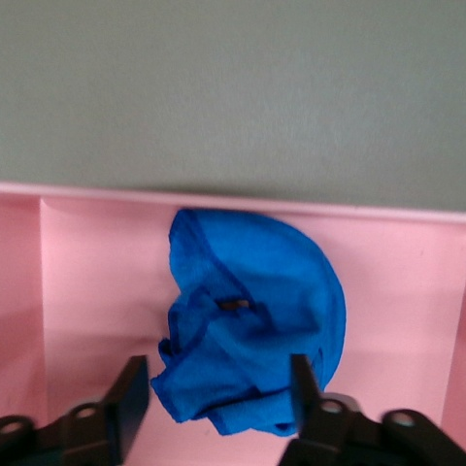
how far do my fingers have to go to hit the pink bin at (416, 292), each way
13.6 centimetres right, 0.6 centimetres up and 10.5 centimetres forward in the hand's frame.

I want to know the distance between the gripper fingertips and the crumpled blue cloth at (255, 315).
The crumpled blue cloth at (255, 315) is 8.1 centimetres away.

